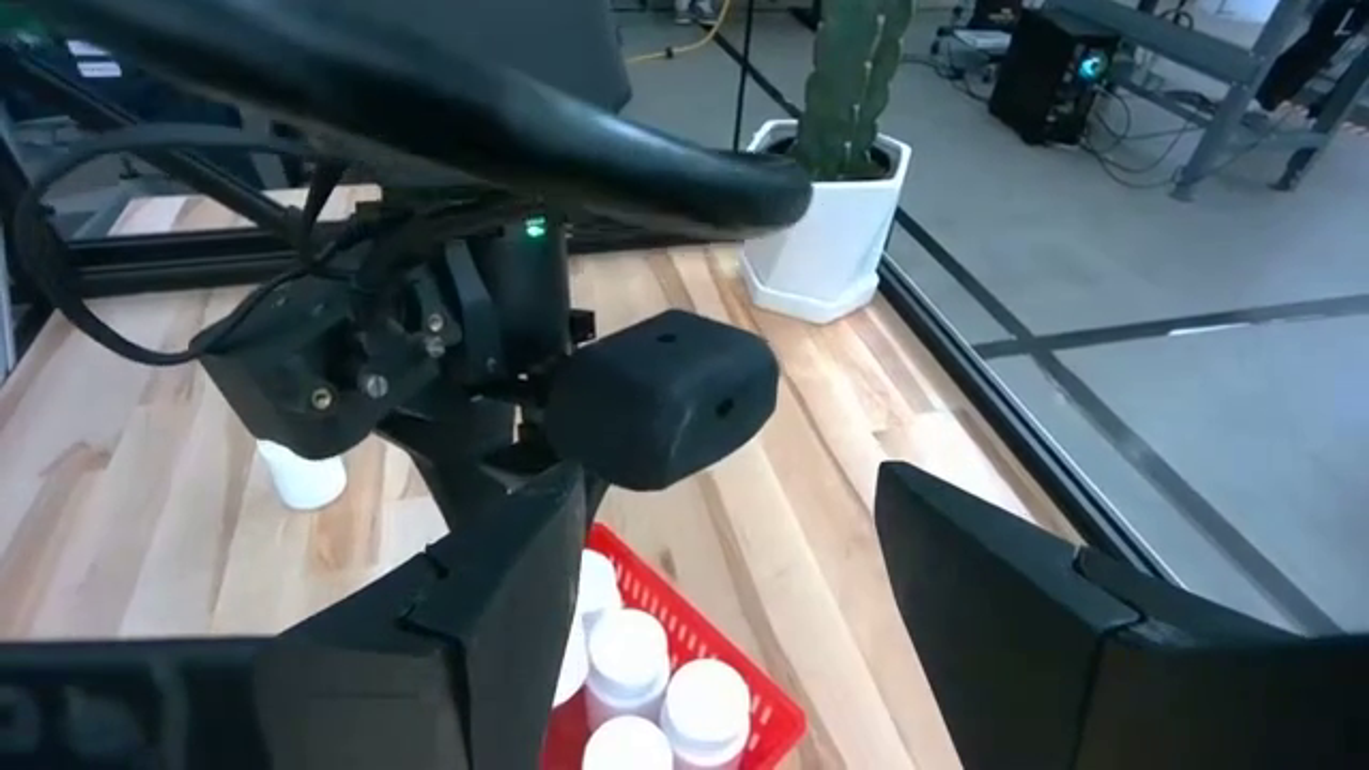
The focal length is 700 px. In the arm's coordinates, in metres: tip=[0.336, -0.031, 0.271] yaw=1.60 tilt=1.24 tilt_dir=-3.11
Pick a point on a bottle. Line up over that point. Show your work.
Bottle: at (706, 713)
Going straight down, the gripper lands: below the image
Gap right in the image ≈ 0.002 m
Gap up in the image ≈ 0.065 m
Image right, in the arm's axes = (cos(yaw), sin(yaw)) = (cos(1.60), sin(1.60)) = (-0.029, 1.000)
Image up, in the arm's axes = (-sin(yaw), cos(yaw)) = (-1.000, -0.029)
Move = gap right × image right + gap up × image up = 0.002 × (-0.029, 1.000) + 0.065 × (-1.000, -0.029) = (-0.065, 0.000) m
Target = tip + move = (0.336, -0.031) + (-0.065, 0.000) = (0.271, -0.031) m
Distance to move = √((-0.065)² + 0.000²) = 0.065 m
Already lined up (within 0.02 m)? 0.065 ≥ 0.02, so no
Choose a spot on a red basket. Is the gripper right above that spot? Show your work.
Red basket: at (649, 595)
Going straight down, the gripper lands: below the image
Gap right in the image ≈ -0.025 m
Gap up in the image ≈ 0.133 m
Image right, in the arm's axes = (cos(yaw), sin(yaw)) = (cos(1.60), sin(1.60)) = (-0.029, 1.000)
Image up, in the arm's axes = (-sin(yaw), cos(yaw)) = (-1.000, -0.029)
Move = gap right × image right + gap up × image up = -0.025 × (-0.029, 1.000) + 0.133 × (-1.000, -0.029) = (-0.132, -0.029) m
Target = tip + move = (0.336, -0.031) + (-0.132, -0.029) = (0.204, -0.060) m
Distance to move = √((-0.132)² + (-0.029)²) = 0.135 m
Lined up (within 0.02 m)? 0.135 ≥ 0.02, so no
